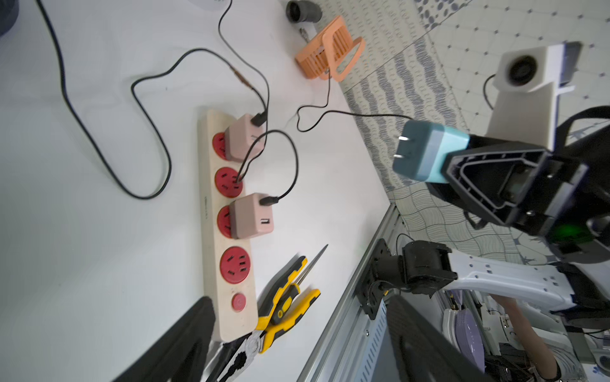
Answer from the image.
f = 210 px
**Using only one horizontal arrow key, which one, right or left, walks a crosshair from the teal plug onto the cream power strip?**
left

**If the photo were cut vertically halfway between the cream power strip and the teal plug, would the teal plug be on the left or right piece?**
right

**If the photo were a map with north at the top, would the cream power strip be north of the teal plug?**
no

